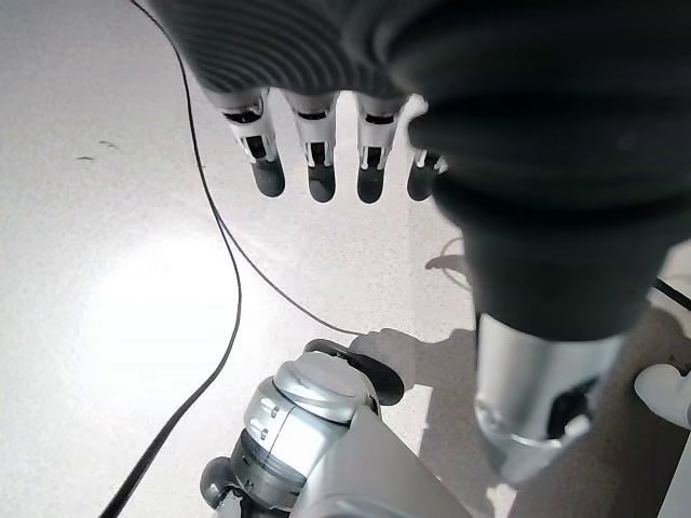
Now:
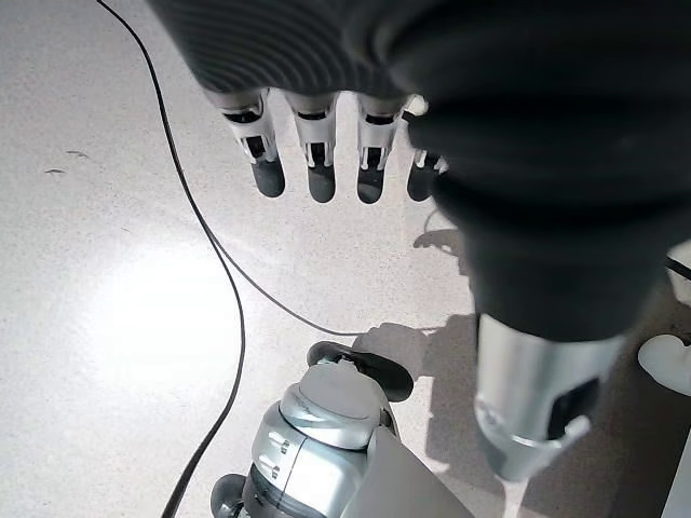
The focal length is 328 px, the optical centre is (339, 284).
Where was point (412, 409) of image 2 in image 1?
[403, 416]
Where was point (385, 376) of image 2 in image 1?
[377, 376]
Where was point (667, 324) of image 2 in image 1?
[667, 354]
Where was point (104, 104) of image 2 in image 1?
[137, 101]
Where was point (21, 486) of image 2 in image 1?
[19, 449]
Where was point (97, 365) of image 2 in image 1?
[104, 341]
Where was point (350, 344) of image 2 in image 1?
[347, 345]
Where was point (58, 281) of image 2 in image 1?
[78, 259]
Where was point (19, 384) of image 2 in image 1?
[30, 352]
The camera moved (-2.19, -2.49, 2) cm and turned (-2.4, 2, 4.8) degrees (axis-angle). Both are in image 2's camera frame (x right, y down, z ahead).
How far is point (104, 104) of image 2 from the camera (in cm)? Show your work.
Match in image 1: (137, 101)
Lens distortion: small
With the camera's turn undone = (137, 101) rotated by (2.4, -2, -4.8) degrees = (100, 97)
Parallax in y = 97 - 104 = -7 px, too small to triangulate
Estimated depth ≈ 61.7 cm
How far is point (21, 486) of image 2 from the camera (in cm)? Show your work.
Match in image 1: (19, 449)
Lens distortion: small
With the camera's turn undone = (19, 449) rotated by (2.4, -2, -4.8) degrees = (18, 464)
Parallax in y = 464 - 486 = -22 px
Pixels from centre = 464 - 284 = 180 px
Depth = (focal length · move down - pixels from centre · move ahead) / parallax = (328 · (-2.49) - 180 · 2) / (-22) = (-816.72 - 360) / (-22) = -1176.72 / (-22) = 53.5 cm
